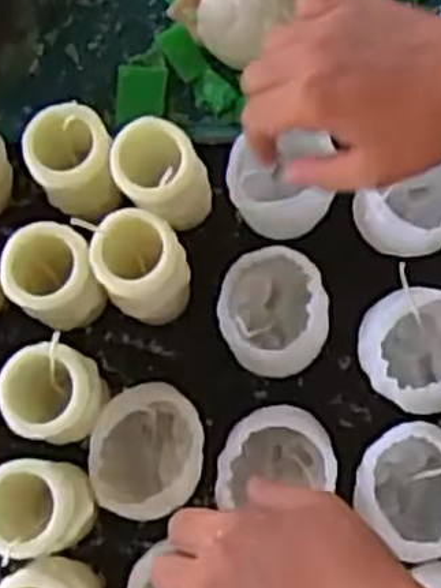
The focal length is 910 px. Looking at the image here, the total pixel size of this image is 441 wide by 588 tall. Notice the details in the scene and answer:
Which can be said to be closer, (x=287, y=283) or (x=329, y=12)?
(x=329, y=12)

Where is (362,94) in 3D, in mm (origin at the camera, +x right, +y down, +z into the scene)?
(72, -101, 451)

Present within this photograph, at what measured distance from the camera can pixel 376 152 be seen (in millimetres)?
462

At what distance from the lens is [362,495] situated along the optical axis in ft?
1.78

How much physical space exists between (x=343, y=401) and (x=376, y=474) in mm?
66

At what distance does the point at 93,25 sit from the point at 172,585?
390 millimetres

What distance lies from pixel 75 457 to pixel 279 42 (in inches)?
11.30

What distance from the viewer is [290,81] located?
1.543 feet

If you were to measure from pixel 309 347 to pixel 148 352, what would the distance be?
12.5cm

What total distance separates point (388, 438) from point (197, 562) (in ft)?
0.48

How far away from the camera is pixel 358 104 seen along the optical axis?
17.81 inches

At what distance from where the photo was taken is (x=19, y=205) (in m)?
0.65

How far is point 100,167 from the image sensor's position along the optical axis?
548 mm

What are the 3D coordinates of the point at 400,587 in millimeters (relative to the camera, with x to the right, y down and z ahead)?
(80, 130, 416)

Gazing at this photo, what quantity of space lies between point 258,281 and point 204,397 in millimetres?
92

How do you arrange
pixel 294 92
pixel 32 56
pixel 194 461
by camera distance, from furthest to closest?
pixel 32 56 > pixel 194 461 > pixel 294 92

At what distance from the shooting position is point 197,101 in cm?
64.3

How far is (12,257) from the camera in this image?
540mm

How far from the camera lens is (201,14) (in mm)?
597

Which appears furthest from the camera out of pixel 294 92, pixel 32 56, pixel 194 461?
pixel 32 56

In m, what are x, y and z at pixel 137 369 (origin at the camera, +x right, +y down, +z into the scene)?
(-0.056, 0.050, 0.627)

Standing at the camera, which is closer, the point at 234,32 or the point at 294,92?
the point at 294,92
